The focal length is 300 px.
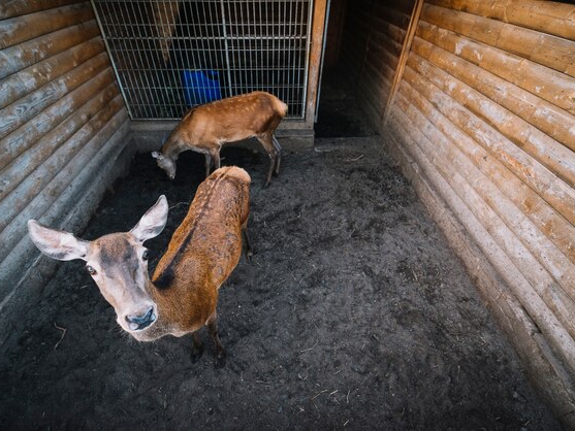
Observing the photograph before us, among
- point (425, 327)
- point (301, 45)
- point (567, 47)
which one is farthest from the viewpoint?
point (301, 45)

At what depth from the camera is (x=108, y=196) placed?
429cm

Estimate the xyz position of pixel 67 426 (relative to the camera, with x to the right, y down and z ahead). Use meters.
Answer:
(-1.72, 1.65, 2.34)

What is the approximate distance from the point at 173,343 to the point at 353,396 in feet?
5.49

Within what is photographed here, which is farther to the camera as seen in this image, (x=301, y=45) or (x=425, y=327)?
(x=301, y=45)

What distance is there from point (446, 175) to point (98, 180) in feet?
15.0

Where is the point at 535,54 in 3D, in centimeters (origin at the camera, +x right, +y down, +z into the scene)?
(211, -138, 264)

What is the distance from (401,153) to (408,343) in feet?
10.2

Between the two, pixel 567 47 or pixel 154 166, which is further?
pixel 154 166

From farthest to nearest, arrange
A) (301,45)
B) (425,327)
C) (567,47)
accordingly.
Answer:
(301,45) → (425,327) → (567,47)

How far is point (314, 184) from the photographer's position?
187 inches

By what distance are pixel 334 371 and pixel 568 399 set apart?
1729 mm

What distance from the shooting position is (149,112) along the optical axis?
17.0ft

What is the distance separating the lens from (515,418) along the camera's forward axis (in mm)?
2462

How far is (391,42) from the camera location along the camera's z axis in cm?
542

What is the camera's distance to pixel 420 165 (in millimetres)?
4463

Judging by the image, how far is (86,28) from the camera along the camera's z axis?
3.91 meters

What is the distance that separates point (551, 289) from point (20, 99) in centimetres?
503

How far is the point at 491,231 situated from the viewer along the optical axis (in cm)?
318

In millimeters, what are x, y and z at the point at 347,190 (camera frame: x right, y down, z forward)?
(903, -383, 4635)

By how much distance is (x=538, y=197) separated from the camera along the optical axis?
2641 millimetres

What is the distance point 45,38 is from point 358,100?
5.73m

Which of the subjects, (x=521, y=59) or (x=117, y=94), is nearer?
(x=521, y=59)
